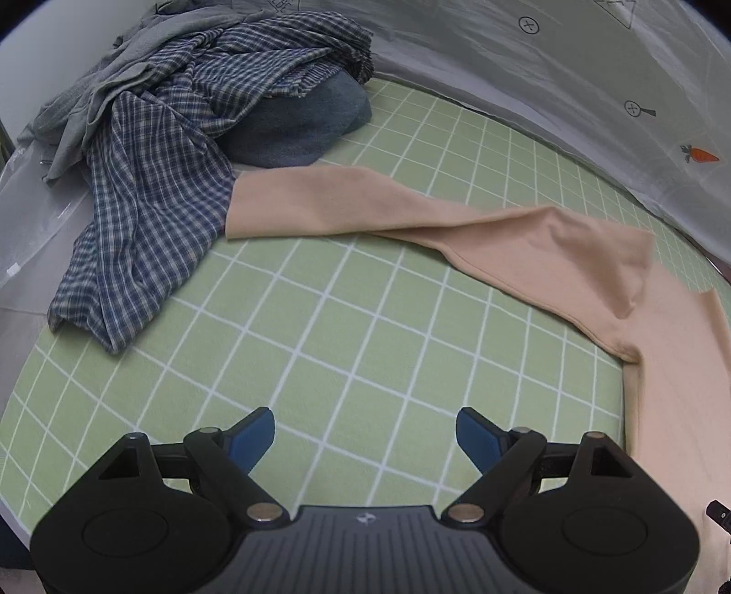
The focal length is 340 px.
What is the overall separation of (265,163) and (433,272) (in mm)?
187

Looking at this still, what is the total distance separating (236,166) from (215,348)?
18.9cm

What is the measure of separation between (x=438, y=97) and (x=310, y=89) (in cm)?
25.6

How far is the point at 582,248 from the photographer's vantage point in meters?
0.272

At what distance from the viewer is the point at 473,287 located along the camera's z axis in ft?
0.848

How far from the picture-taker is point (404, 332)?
0.234 metres

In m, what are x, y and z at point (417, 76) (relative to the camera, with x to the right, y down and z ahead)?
(0.078, -0.377, 0.395)

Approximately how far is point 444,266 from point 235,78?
0.836 ft

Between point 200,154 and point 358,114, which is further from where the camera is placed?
point 358,114

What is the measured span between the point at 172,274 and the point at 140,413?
10.0 cm

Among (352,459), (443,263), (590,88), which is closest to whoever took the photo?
(352,459)

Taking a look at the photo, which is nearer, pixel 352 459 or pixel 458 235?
pixel 352 459

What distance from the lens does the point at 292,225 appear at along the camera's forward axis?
25.1 centimetres

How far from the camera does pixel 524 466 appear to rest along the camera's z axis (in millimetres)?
76

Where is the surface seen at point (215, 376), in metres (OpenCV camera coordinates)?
(-0.095, 0.028, 0.203)

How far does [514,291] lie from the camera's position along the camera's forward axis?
258mm

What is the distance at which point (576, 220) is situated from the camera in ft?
0.883

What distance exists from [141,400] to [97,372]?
4.7 cm

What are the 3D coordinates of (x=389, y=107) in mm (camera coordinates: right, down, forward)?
(33, -289, 367)

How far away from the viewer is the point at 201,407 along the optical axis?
0.193m

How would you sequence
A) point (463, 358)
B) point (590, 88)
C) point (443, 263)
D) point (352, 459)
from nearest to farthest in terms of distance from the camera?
1. point (352, 459)
2. point (463, 358)
3. point (443, 263)
4. point (590, 88)

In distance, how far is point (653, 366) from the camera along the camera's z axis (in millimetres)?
256

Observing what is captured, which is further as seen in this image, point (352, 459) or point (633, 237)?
point (633, 237)
